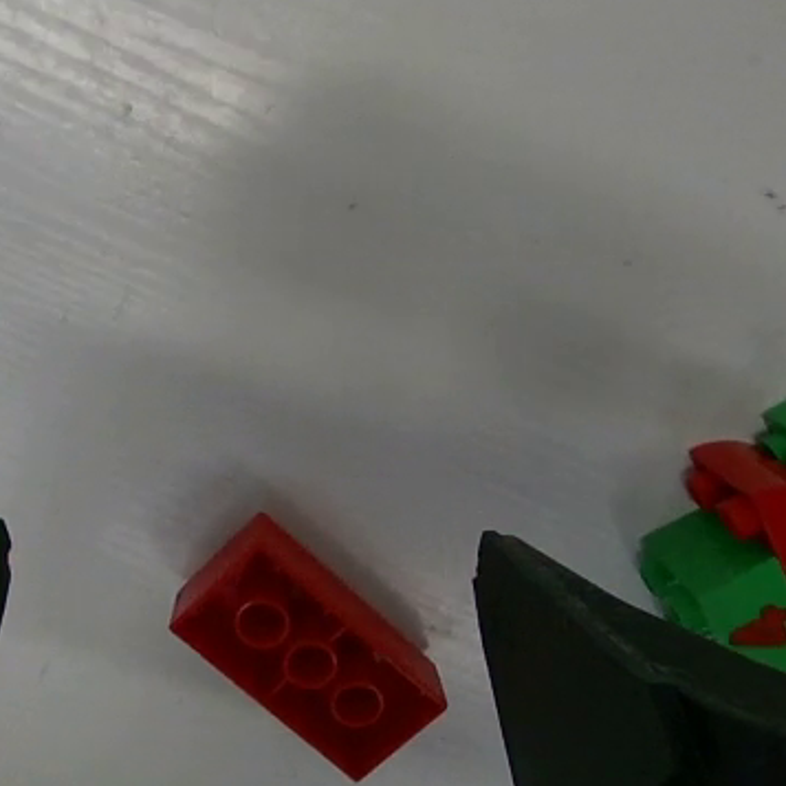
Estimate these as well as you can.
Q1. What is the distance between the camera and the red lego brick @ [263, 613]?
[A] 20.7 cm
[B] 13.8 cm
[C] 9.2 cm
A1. [A]

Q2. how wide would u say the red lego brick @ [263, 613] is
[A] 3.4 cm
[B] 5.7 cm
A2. [A]

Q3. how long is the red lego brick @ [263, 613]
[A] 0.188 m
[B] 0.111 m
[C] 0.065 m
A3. [C]

